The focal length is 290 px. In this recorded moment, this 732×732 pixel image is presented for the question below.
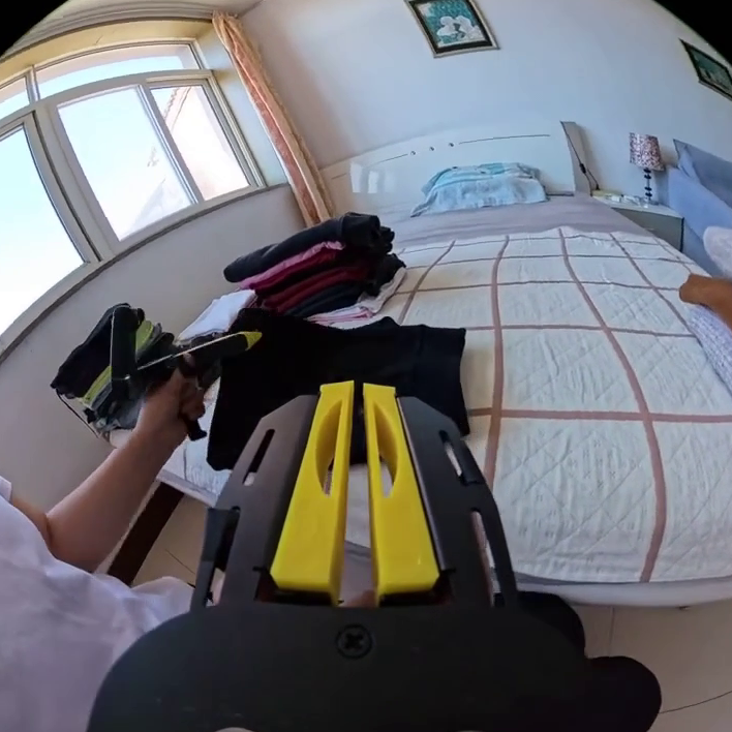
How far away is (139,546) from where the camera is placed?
102.4 centimetres

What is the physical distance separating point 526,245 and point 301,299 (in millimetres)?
697

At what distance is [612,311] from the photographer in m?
0.419

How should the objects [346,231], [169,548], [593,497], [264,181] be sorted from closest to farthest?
[593,497] < [346,231] < [169,548] < [264,181]

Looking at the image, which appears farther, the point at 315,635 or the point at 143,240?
the point at 143,240

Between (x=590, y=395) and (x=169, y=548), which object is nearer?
(x=590, y=395)

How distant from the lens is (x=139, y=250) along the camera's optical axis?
1151mm

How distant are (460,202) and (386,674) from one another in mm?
1999

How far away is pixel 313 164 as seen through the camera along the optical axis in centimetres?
208.1

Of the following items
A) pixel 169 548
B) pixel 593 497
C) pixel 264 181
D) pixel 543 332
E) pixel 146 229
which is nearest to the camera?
pixel 593 497

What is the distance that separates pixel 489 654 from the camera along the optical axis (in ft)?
0.105

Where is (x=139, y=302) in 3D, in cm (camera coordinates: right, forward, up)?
(-107.2, 113.8, 35.6)

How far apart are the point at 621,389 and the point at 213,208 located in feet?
6.693

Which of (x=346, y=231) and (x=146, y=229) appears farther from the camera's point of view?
(x=146, y=229)

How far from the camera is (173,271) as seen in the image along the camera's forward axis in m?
1.305

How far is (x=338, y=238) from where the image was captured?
580 mm

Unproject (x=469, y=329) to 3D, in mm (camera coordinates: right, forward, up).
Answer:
(182, 497, 69)

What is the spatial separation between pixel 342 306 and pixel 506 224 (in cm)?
86.5

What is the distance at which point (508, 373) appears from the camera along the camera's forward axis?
376 millimetres

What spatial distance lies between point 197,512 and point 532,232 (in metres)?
1.916

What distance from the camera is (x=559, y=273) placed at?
0.590 meters

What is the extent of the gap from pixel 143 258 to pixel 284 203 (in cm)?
122.4

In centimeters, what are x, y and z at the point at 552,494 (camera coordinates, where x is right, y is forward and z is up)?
(19.0, 23.4, -12.0)
